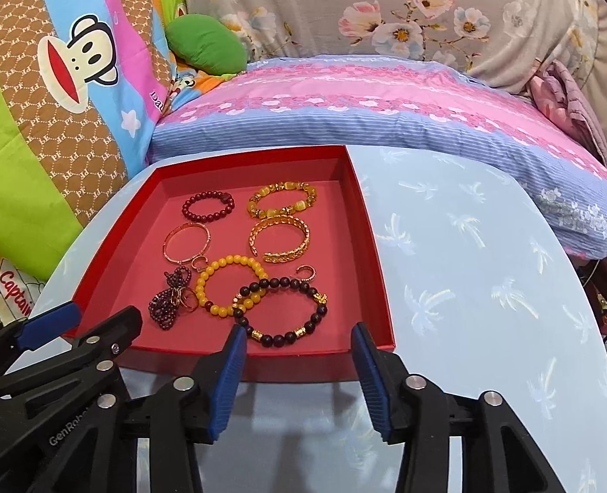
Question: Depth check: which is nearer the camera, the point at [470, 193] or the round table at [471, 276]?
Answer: round table at [471, 276]

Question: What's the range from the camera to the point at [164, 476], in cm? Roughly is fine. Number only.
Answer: 4

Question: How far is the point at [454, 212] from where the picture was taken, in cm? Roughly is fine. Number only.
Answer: 27

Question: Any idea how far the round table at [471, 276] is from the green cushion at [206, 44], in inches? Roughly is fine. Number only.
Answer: 39

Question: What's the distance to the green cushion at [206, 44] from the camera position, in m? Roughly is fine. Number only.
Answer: 0.69

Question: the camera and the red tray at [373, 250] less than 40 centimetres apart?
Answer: yes

